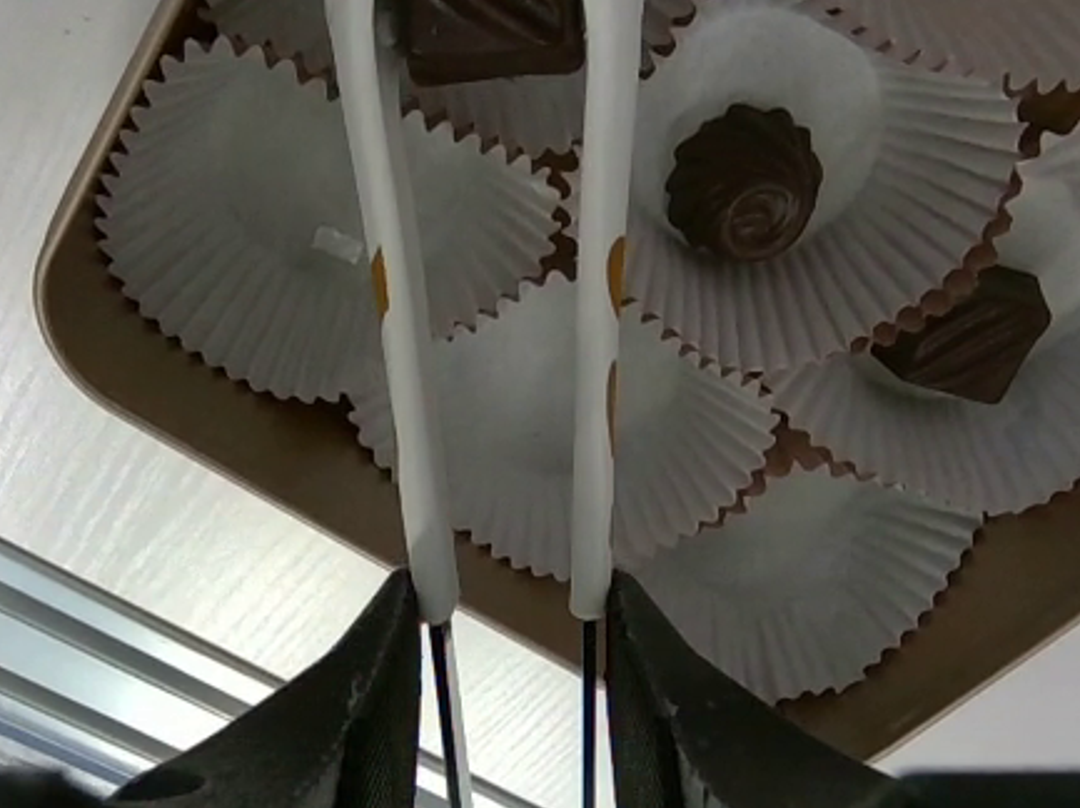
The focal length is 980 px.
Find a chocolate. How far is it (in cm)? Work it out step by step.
Pixel: (744, 180)
Edge pixels: (744, 105), (744, 260)
Size in pixels = 260 - 105 = 155 px
Physical size: about 2.8 cm
Distance = focal length * physical size / size in pixels = 980 * 2.8 / 155 = 17.7 cm
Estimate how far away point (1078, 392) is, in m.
0.194
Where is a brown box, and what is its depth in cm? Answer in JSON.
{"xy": [1043, 567], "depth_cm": 19.2}
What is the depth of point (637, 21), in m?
0.124
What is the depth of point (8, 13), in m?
0.177
